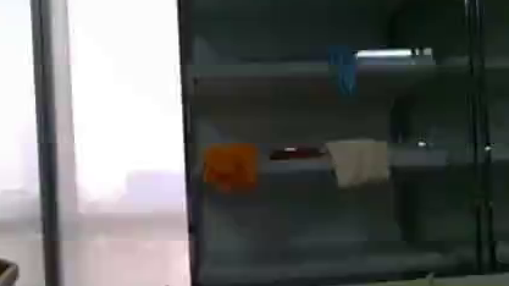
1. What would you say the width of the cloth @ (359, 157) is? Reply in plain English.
Approximately 0.19 meters.
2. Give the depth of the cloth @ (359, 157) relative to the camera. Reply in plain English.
Somewhere near 1.38 meters.
